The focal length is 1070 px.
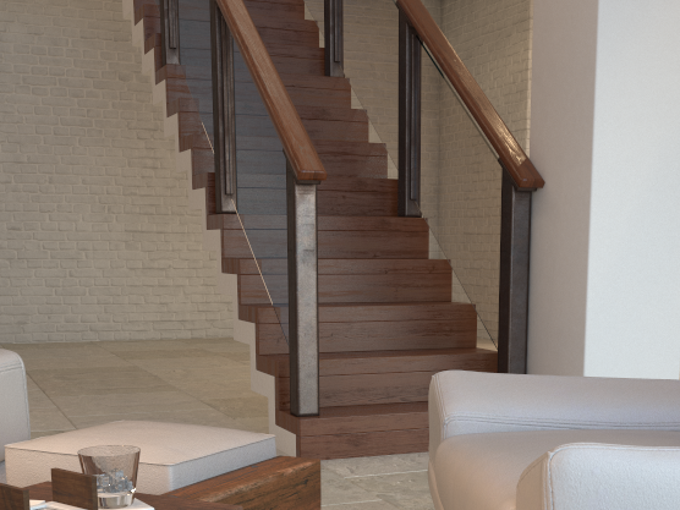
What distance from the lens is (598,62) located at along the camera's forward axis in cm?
392

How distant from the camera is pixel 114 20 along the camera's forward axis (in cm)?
915

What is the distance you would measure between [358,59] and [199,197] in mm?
1242

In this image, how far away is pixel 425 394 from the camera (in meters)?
4.35

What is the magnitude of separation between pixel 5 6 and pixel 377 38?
4299mm

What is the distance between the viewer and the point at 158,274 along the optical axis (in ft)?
30.4

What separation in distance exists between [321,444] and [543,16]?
6.00 feet

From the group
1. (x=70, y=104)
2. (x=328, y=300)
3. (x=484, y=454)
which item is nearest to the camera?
(x=484, y=454)

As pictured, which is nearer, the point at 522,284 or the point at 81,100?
the point at 522,284

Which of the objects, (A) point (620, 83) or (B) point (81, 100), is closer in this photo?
(A) point (620, 83)

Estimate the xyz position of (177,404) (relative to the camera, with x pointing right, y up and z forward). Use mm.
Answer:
(-818, -748, 5399)

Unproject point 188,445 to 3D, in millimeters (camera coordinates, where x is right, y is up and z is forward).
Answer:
(-286, -356, 2002)

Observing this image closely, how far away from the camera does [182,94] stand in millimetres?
5784

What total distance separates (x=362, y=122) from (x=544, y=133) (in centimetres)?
178

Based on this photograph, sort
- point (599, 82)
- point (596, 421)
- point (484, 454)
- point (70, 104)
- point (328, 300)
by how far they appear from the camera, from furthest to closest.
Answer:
point (70, 104) > point (328, 300) > point (599, 82) > point (596, 421) > point (484, 454)

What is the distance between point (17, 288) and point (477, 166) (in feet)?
17.5

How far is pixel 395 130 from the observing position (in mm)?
5410

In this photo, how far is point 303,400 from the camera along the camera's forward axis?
3960 millimetres

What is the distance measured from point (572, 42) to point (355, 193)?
155 cm

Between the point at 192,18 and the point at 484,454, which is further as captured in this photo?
the point at 192,18

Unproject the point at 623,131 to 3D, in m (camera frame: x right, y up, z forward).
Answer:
(1.03, 0.44, 3.97)

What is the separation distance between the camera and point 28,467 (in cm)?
204

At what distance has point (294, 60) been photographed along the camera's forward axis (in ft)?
20.5
